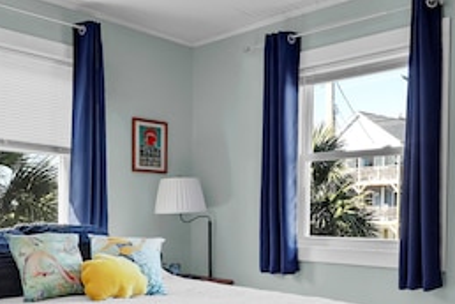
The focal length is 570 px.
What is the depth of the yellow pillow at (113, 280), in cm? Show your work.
Opposite edges: (80, 278), (146, 278)
Actual size ≈ 32.3 cm
Apparent size = 146 - 80 = 66 px
Distance from the camera = focal length * actual size / apparent size = 570 * 32.3 / 66 = 279.0 cm
